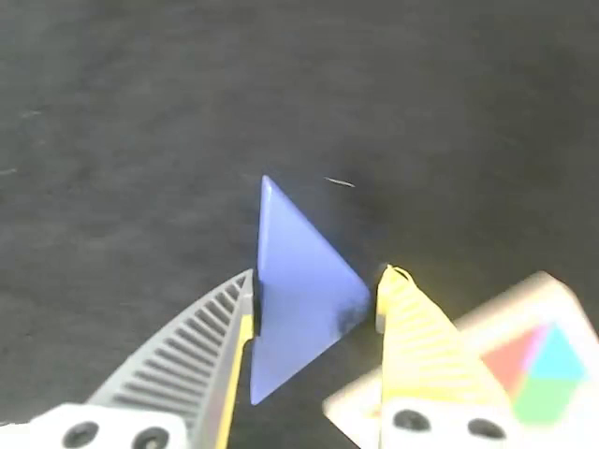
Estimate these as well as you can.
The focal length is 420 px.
**Report the depth difference of the tray at <505, 313> with respect to the triangle at <299, 282>.**
Along the optical axis, the tray at <505, 313> is offset behind the triangle at <299, 282> by 0.055 m.

**Compared with pixel <122, 410>, is pixel <197, 50> closer to the camera?**
no

**How much distance separates the camera from pixel <181, 403>?**
The picture puts pixel <181, 403> at a depth of 0.081 m.

**Find the depth of pixel <506, 103>.**
The depth of pixel <506, 103> is 0.151 m.

**camera to pixel <467, 193> distance pls**
From where the picture was taken, pixel <467, 193> is about 0.163 m away.

**Could you tell me how far apart the triangle at <299, 282> and the tray at <505, 313> really are?**
Measured point to point, the triangle at <299, 282> and the tray at <505, 313> are 0.109 m apart.

**Along the viewing direction, how far away is pixel <297, 190>?**
From the look of it, pixel <297, 190> is 0.160 m from the camera.

**Estimate the distance that separates pixel <506, 103> and pixel <197, 50>.**
The vector from pixel <506, 103> to pixel <197, 50> has a length of 0.108 m.

